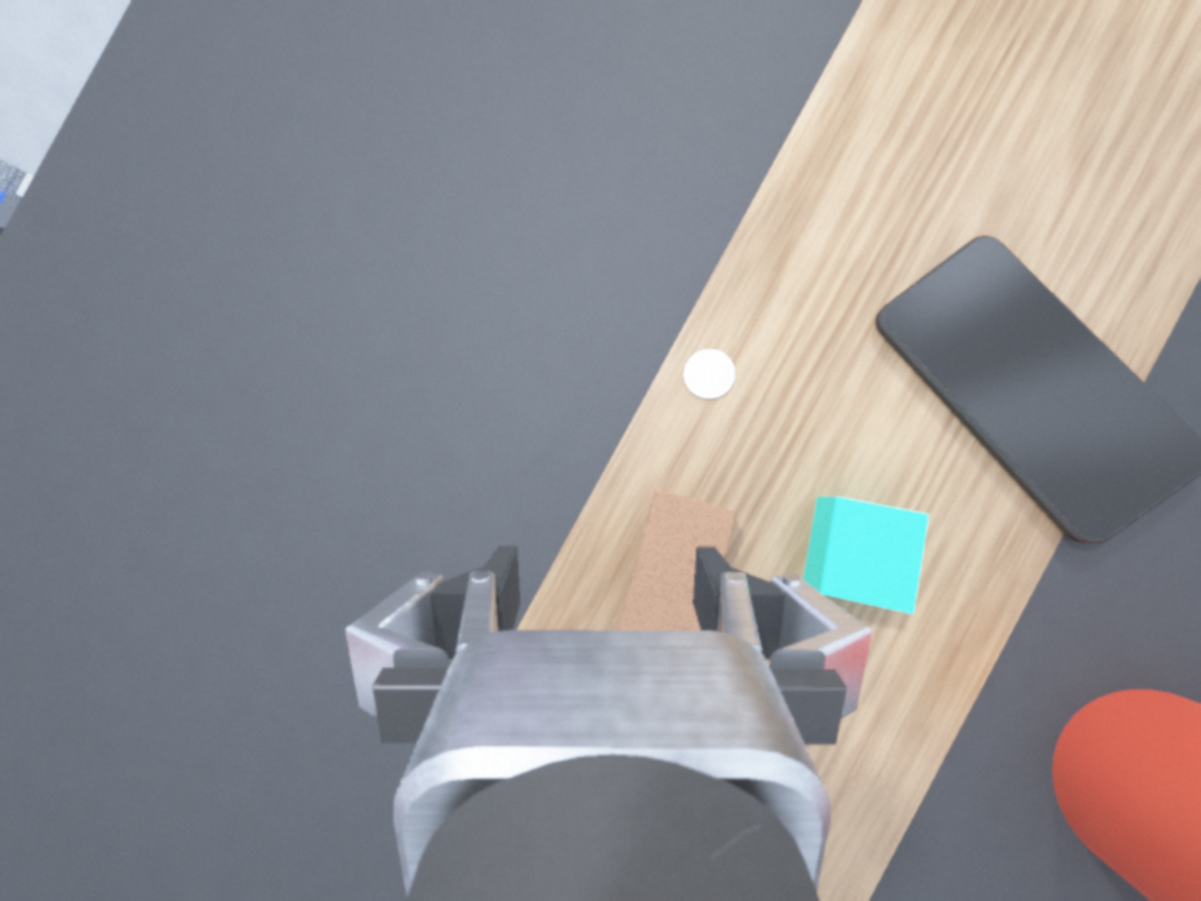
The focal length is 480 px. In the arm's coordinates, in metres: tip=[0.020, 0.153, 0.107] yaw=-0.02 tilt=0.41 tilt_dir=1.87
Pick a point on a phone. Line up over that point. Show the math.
Phone: pixel (1041, 391)
Going straight down, the gripper lands at: (630, 545)
Gap right in the picture: about 0.191 m
Gap up in the picture: about 0.073 m
Picture right, in the arm's axes = (cos(yaw), sin(yaw)) = (cos(-0.02), sin(-0.02)) = (1.000, -0.020)
Picture up, in the arm's axes = (-sin(yaw), cos(yaw)) = (0.020, 1.000)
Move = gap right * picture right + gap up * picture up = 0.191 * (1.000, -0.020) + 0.073 * (0.020, 1.000) = (0.192, 0.069) m
New position = tip + move = (0.020, 0.153) + (0.192, 0.069) = (0.212, 0.222) m
Distance to move = sqrt(0.192^2 + 0.069^2) = 0.204 m
Lined up already (within 0.02 m)? 0.204 >= 0.02, so no
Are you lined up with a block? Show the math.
Block: pixel (866, 553)
Going straight down, the gripper lands at: (630, 545)
Gap right in the picture: about 0.104 m
Gap up in the picture: about 0.001 m
Picture right, in the arm's axes = (cos(yaw), sin(yaw)) = (cos(-0.02), sin(-0.02)) = (1.000, -0.020)
Picture up, in the arm's axes = (-sin(yaw), cos(yaw)) = (0.020, 1.000)
Move = gap right * picture right + gap up * picture up = 0.104 * (1.000, -0.020) + 0.001 * (0.020, 1.000) = (0.104, -0.001) m
New position = tip + move = (0.020, 0.153) + (0.104, -0.001) = (0.124, 0.152) m
Distance to move = sqrt(0.104^2 + (-0.001)^2) = 0.104 m
Lined up (within 0.02 m)? 0.104 >= 0.02, so no
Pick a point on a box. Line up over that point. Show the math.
Box: pixel (673, 561)
Going straight down, the gripper lands at: (630, 545)
Gap right in the picture: about 0.022 m
Gap up in the picture: about -0.005 m
Picture right, in the arm's axes = (cos(yaw), sin(yaw)) = (cos(-0.02), sin(-0.02)) = (1.000, -0.020)
Picture up, in the arm's axes = (-sin(yaw), cos(yaw)) = (0.020, 1.000)
Move = gap right * picture right + gap up * picture up = 0.022 * (1.000, -0.020) + (-0.005) * (0.020, 1.000) = (0.022, -0.005) m
New position = tip + move = (0.020, 0.153) + (0.022, -0.005) = (0.042, 0.148) m
Distance to move = sqrt(0.022^2 + (-0.005)^2) = 0.023 m
Lined up already (within 0.02 m)? 0.023 >= 0.02, so no
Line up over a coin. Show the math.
Coin: pixel (709, 374)
Going straight down, the gripper lands at: (630, 545)
Gap right in the picture: about 0.042 m
Gap up in the picture: about 0.088 m
Picture right, in the arm's axes = (cos(yaw), sin(yaw)) = (cos(-0.02), sin(-0.02)) = (1.000, -0.020)
Picture up, in the arm's axes = (-sin(yaw), cos(yaw)) = (0.020, 1.000)
Move = gap right * picture right + gap up * picture up = 0.042 * (1.000, -0.020) + 0.088 * (0.020, 1.000) = (0.044, 0.087) m
New position = tip + move = (0.020, 0.153) + (0.044, 0.087) = (0.064, 0.240) m
Distance to move = sqrt(0.044^2 + 0.087^2) = 0.097 m
Lined up already (within 0.02 m)? 0.097 >= 0.02, so no
